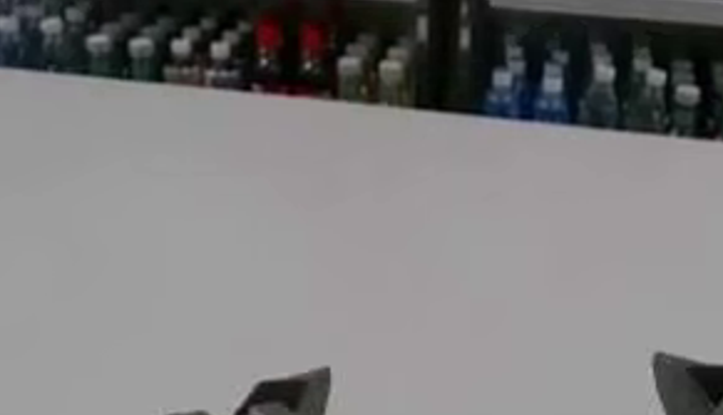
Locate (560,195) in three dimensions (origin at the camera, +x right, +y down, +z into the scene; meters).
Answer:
(0.123, -0.008, 0.495)

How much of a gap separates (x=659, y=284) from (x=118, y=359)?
26.5 centimetres

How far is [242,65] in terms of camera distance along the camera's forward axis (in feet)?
4.607

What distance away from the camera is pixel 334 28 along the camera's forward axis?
1473 mm

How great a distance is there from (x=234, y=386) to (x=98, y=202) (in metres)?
0.185

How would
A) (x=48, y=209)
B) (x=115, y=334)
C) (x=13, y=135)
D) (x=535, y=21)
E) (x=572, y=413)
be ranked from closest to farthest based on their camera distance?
(x=572, y=413) < (x=115, y=334) < (x=48, y=209) < (x=13, y=135) < (x=535, y=21)

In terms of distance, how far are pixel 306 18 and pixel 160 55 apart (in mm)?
256

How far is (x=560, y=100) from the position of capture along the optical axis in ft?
4.261

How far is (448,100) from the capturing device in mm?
1289

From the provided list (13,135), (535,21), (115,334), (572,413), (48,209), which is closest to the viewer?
(572,413)

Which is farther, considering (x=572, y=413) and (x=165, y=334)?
(x=165, y=334)

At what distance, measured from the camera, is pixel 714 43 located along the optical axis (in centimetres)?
142.2

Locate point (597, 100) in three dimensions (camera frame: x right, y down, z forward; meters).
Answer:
(0.379, -0.171, 1.278)

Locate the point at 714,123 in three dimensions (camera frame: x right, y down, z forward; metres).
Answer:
(0.573, -0.137, 1.269)

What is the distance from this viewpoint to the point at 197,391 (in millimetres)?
359

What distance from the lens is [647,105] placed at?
125.7 cm

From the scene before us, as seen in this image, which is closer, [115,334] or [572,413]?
[572,413]

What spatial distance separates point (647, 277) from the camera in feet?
1.371

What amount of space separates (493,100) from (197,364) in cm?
101.4

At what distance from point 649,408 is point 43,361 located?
264mm

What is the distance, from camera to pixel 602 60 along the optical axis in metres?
1.314

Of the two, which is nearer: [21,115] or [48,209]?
[48,209]

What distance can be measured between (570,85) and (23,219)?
3.401ft
